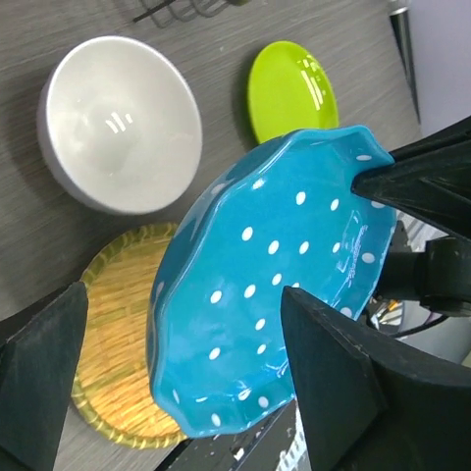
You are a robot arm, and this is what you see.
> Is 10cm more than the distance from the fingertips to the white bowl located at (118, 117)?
no
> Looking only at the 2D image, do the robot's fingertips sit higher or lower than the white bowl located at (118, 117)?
lower
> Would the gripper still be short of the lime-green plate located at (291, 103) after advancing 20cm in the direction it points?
yes
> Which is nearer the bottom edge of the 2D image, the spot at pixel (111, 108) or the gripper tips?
the gripper tips
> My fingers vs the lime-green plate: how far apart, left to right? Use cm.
right by 12.1cm
